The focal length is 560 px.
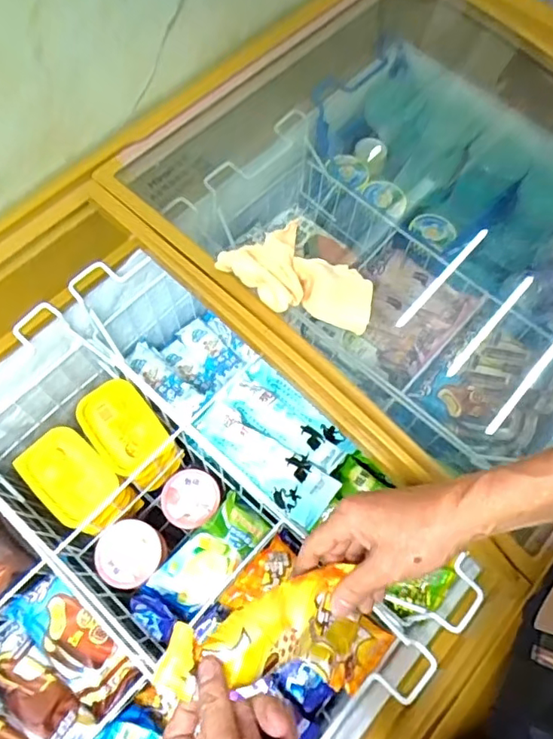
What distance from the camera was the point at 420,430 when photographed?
2.413 ft

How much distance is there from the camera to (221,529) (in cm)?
72.5

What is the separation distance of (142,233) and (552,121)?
0.600m

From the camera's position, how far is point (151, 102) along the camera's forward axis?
66.1 centimetres

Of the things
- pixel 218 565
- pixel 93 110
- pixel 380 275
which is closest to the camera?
pixel 93 110

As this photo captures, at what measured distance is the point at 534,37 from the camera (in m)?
0.713

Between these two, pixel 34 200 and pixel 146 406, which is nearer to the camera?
pixel 34 200

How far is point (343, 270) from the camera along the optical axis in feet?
1.810

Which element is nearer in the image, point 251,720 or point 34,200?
point 251,720

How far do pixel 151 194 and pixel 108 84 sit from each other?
13.0cm

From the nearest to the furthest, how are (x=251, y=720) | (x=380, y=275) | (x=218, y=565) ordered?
(x=251, y=720) → (x=218, y=565) → (x=380, y=275)

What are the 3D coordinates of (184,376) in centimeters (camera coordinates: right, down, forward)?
(-14.2, 1.1, 86.4)

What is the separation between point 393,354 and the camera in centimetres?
80.8

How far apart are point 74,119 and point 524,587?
2.170 ft

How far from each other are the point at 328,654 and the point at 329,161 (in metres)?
0.675

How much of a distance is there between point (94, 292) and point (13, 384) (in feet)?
0.488

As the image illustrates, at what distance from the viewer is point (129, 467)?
70.8 centimetres

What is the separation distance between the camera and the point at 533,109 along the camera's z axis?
788mm

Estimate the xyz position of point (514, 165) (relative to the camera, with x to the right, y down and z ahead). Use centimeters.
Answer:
(34.7, -29.8, 81.0)

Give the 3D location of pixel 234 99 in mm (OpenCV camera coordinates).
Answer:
(-51, -328, 676)

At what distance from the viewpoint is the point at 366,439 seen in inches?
20.40

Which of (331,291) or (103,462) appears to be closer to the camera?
(331,291)

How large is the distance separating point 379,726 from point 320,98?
30.29 inches
